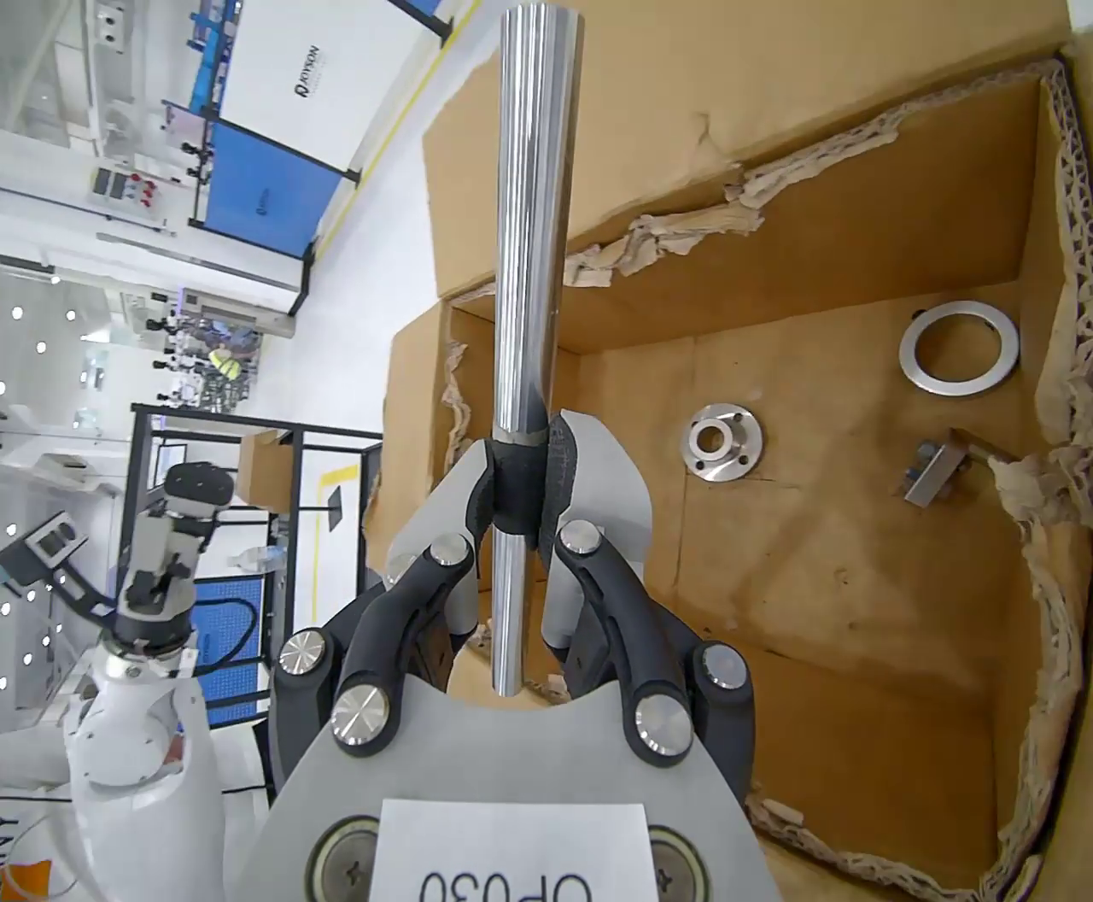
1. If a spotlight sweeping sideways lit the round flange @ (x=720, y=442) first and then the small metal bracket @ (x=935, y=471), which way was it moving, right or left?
right
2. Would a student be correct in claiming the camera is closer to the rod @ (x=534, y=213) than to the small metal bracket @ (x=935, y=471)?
yes
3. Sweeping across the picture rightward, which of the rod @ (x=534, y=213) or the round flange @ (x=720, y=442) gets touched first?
the rod
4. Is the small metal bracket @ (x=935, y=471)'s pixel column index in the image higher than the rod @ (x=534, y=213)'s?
yes
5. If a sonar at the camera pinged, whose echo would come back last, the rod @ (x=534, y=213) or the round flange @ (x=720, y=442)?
the round flange
